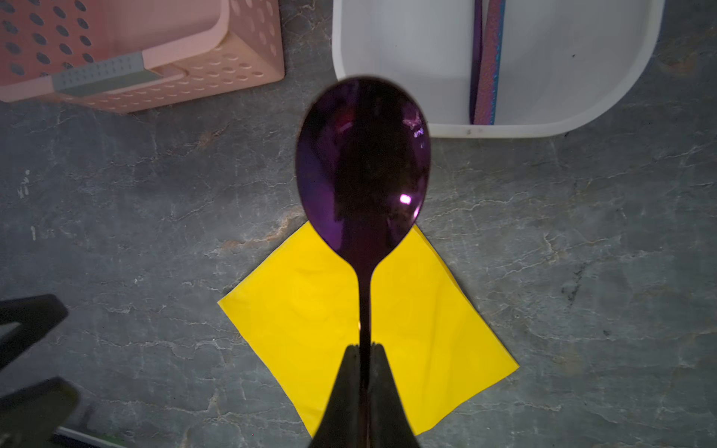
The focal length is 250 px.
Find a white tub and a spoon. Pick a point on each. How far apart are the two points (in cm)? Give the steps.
White tub: pixel (579, 47), depth: about 16.6 cm
Spoon: pixel (359, 217), depth: about 7.7 cm
Gap in the image plane: about 17.8 cm
Depth gap = 16.6 - 7.7 = 8.9 cm
Straight-line distance = sqrt(gap in the image plane^2 + depth gap^2) = sqrt(17.8^2 + 8.9^2) = 19.9 cm
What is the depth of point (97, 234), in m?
0.29
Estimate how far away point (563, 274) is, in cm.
19.5
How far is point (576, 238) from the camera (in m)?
0.19
